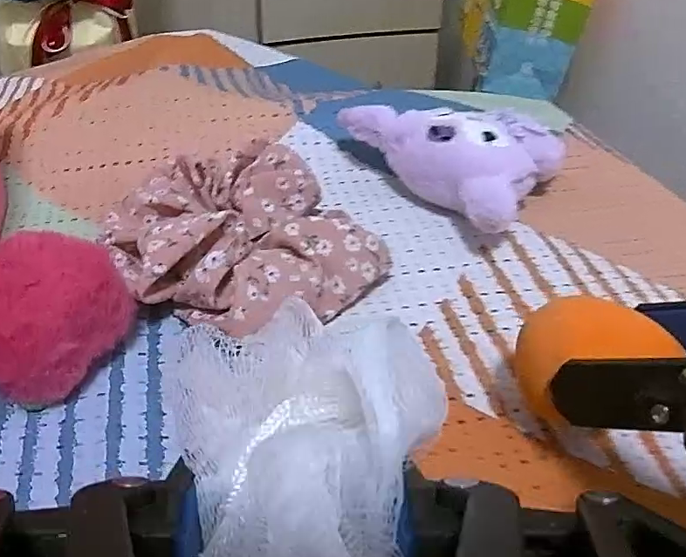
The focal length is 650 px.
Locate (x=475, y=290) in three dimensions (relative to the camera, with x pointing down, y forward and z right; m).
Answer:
(0.005, 0.260, 0.054)

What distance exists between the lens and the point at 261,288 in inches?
8.80

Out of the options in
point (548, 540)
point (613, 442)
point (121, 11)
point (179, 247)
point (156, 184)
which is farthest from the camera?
point (121, 11)

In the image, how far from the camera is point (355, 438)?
118mm

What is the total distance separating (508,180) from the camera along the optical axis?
0.279m

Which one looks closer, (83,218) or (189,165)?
(189,165)

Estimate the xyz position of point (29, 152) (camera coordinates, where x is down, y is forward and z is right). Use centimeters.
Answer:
(-7.0, 31.6, -16.7)

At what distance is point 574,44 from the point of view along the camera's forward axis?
0.726 meters

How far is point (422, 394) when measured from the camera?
13.2 centimetres

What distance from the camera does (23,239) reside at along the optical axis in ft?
0.671

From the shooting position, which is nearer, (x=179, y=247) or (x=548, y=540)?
(x=548, y=540)

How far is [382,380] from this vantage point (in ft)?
0.415

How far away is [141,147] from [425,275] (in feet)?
0.544

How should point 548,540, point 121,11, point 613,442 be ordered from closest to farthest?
1. point 548,540
2. point 613,442
3. point 121,11

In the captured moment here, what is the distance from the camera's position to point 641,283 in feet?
0.889

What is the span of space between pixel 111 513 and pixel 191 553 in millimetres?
20

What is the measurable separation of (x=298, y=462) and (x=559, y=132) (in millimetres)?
331

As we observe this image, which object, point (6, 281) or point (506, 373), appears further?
point (506, 373)

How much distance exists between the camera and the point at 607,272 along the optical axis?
0.275m

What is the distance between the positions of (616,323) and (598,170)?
208 millimetres

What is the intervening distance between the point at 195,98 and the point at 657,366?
28.6 centimetres

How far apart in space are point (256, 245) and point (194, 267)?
0.091 ft

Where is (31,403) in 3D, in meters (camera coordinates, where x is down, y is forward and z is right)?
(0.040, 0.189, -0.099)
